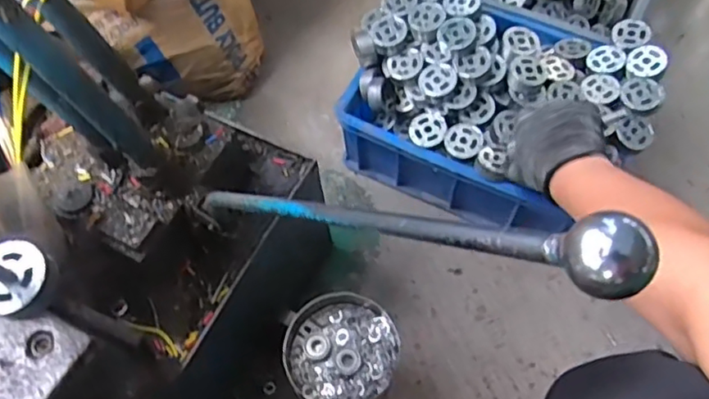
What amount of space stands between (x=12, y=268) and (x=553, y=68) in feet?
2.368

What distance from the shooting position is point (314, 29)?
114.0cm

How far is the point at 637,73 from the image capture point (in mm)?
829

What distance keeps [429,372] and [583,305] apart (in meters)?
0.248

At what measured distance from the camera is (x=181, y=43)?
0.938m

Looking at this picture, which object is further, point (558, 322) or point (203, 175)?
point (558, 322)

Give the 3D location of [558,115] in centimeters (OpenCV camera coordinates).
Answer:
(22.7, -9.2, 65.6)

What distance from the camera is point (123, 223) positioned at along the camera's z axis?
1.822 feet

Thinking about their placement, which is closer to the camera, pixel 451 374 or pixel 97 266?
pixel 97 266

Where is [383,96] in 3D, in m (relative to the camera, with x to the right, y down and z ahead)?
(0.042, -0.149, 0.860)

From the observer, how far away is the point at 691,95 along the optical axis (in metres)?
1.025

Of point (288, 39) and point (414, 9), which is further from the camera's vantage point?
point (288, 39)

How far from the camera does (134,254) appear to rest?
55.0 centimetres

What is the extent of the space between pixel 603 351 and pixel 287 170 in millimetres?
531

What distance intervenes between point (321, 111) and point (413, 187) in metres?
0.225

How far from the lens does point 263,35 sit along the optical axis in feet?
3.676

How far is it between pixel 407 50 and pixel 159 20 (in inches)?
14.86

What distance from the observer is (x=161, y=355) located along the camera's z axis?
59.6cm

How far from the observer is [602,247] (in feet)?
0.616

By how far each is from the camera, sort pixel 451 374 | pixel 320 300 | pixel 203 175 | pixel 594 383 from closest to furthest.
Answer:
pixel 594 383 → pixel 203 175 → pixel 320 300 → pixel 451 374

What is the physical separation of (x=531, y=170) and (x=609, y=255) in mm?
503

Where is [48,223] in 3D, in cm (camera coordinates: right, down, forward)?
(-27.3, 2.1, 53.5)

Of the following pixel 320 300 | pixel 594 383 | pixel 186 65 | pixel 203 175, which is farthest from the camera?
pixel 186 65
